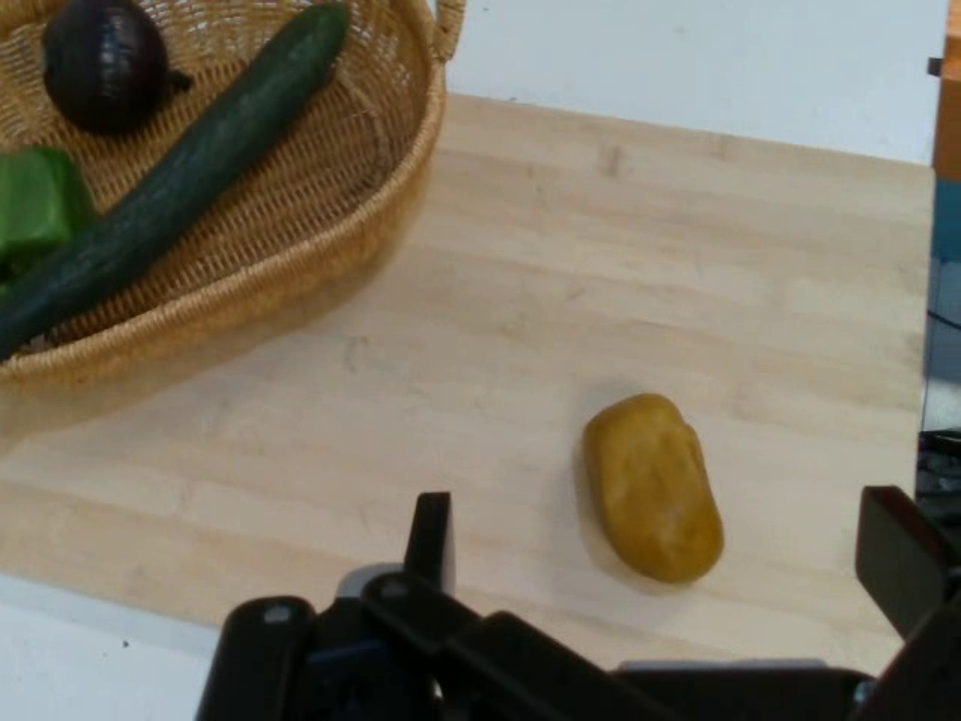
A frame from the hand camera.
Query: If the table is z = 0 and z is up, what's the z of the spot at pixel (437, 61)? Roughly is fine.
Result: 9 cm.
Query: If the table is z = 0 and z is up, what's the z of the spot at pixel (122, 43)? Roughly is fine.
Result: 9 cm.
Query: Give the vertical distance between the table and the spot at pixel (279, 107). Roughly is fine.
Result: 5 cm.
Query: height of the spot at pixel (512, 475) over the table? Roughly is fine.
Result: 0 cm.
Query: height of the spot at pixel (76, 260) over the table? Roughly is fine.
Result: 9 cm.
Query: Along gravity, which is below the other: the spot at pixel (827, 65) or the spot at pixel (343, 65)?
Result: The spot at pixel (827, 65).
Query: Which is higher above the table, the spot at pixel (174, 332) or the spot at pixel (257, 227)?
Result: The spot at pixel (174, 332).
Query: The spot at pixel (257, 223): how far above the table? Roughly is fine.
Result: 2 cm.
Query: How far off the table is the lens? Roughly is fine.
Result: 46 cm.
